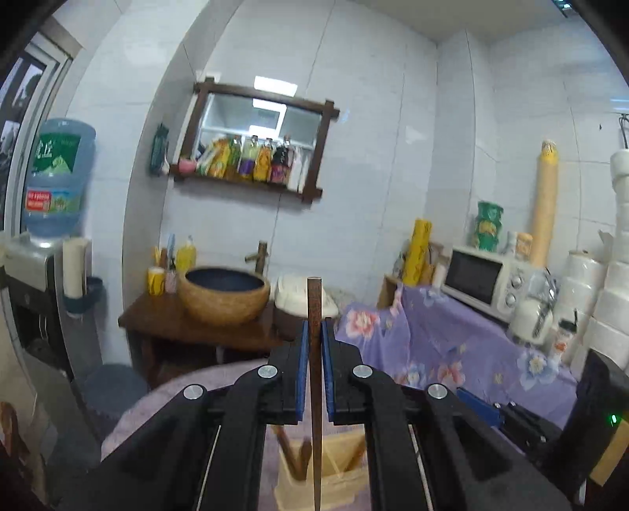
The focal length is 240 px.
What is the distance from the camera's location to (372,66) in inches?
44.28

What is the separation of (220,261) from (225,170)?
0.46 meters

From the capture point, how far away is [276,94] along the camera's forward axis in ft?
3.29

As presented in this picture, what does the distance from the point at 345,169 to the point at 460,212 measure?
0.69 meters

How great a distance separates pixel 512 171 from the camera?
0.99 m

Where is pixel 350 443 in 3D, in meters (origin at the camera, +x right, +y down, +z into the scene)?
(0.054, 0.277, 0.292)

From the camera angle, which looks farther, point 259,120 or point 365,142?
point 365,142

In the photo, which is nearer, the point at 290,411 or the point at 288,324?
the point at 290,411

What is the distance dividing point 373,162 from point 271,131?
1.956 feet

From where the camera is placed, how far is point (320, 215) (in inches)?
49.88

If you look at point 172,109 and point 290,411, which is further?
point 172,109

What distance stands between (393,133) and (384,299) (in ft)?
3.38

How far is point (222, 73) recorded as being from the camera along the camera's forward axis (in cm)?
93.9

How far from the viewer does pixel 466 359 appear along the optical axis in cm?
73.8

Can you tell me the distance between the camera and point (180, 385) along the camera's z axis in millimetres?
474

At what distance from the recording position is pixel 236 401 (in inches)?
2.48

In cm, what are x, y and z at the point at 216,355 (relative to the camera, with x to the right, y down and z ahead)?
(-46.2, 42.8, 100.6)

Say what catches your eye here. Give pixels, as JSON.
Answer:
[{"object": "dark wooden chopstick", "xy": [315, 393]}, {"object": "cream utensil bin", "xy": [334, 484]}]
